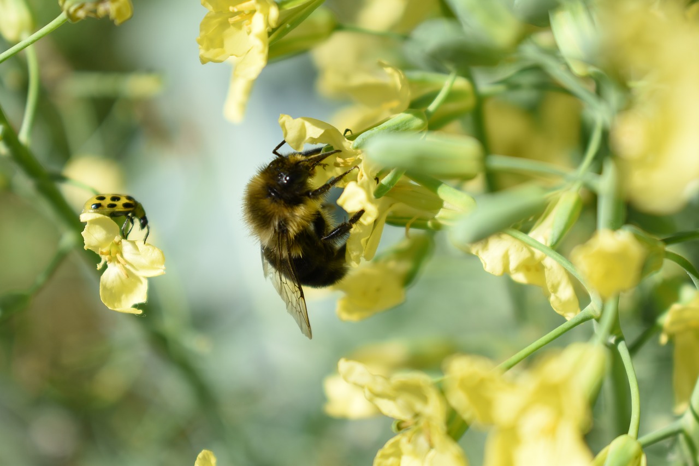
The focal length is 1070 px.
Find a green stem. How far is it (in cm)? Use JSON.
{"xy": [537, 168], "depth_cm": 9.1}
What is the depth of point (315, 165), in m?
0.10
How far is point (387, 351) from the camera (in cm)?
11.3
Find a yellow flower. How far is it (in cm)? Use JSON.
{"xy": [409, 416], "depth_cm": 8.1}
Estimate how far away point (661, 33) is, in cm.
7.1
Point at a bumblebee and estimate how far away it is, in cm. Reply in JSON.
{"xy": [296, 227], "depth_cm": 9.9}
